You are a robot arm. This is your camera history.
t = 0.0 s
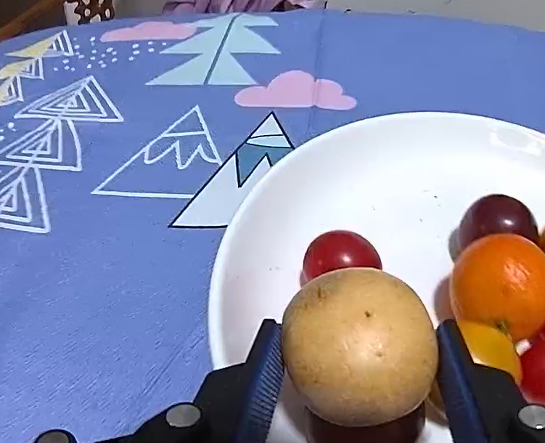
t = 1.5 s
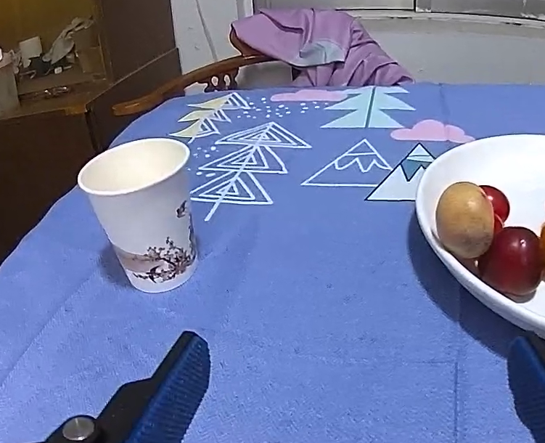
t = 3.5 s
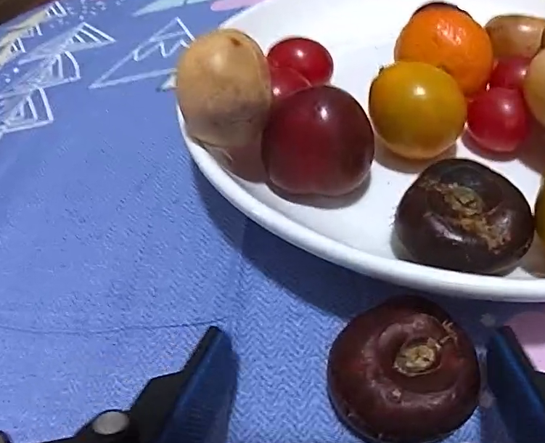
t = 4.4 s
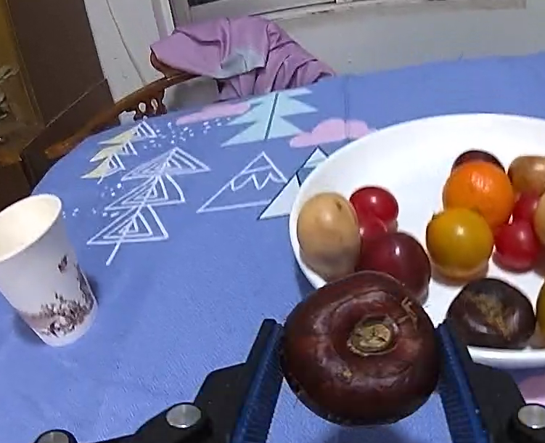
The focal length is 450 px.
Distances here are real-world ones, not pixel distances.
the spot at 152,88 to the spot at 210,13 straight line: 0.469 m
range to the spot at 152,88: 1.089 m
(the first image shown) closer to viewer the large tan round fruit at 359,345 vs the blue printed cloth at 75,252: The large tan round fruit
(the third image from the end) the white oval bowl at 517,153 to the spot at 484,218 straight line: 0.171 m
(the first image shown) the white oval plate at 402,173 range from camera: 0.237 m
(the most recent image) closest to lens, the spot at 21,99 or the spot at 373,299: The spot at 373,299
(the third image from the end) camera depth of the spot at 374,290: 0.266 m
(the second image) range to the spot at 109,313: 0.274 m
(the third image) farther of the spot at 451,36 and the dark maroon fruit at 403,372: The spot at 451,36
